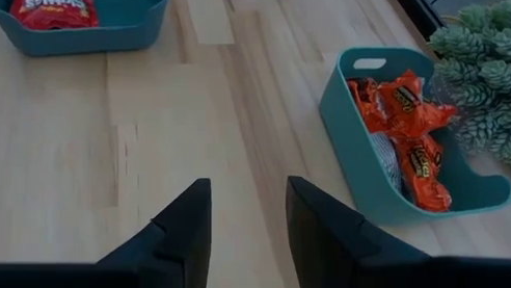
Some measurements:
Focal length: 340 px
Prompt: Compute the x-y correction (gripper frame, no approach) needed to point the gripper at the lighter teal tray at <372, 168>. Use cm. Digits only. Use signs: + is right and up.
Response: [11.0, -5.6]

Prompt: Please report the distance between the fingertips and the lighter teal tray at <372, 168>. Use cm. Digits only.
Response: 17.9

